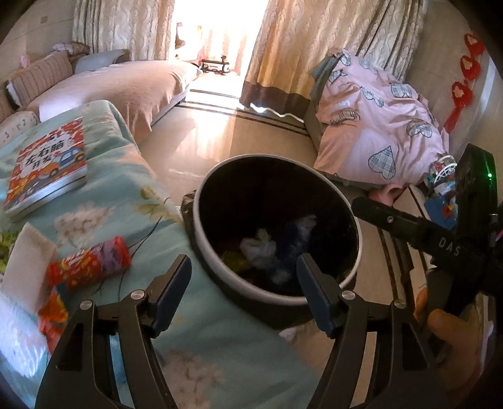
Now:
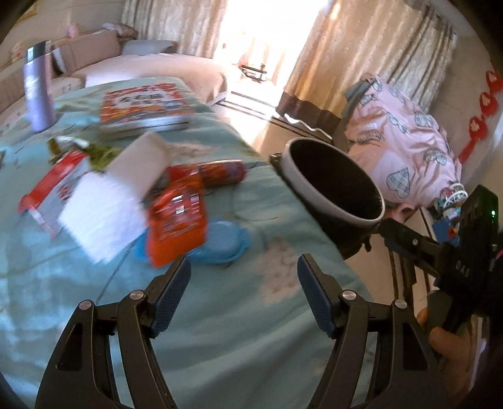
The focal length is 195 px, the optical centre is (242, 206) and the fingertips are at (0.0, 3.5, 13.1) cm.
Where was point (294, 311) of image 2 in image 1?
out of view
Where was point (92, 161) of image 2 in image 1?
[3, 259]
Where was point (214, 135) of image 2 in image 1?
[111, 189]
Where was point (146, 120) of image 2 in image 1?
[38, 192]
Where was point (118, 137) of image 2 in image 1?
[22, 216]
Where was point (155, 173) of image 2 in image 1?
[38, 280]
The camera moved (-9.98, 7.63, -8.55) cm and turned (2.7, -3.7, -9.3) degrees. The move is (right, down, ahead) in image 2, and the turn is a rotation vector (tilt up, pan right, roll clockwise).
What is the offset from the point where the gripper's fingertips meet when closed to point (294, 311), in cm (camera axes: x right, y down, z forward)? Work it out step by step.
Match in image 1: out of view, so can't triangulate
Depth by eye ≈ 15.1 cm
Right of the camera ≈ 4.7 cm
Down from the camera ≈ 9.3 cm
Offset = (right, down, depth) − fingertips = (4.7, 9.3, 15.1) − (0.0, 3.5, 13.1) = (4.7, 5.8, 2.0) cm
Between the fingers? no
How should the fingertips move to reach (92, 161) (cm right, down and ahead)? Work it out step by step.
Match in image 1: (3, 259)
Lens distortion: too large to triangulate
Depth by eye ≈ 17.7 cm
Right of the camera ≈ -17.8 cm
Down from the camera ≈ -5.4 cm
Offset = (right, down, depth) − fingertips = (-17.8, -5.4, 17.7) − (0.0, 3.5, 13.1) = (-17.8, -8.9, 4.6) cm
Between the fingers? no
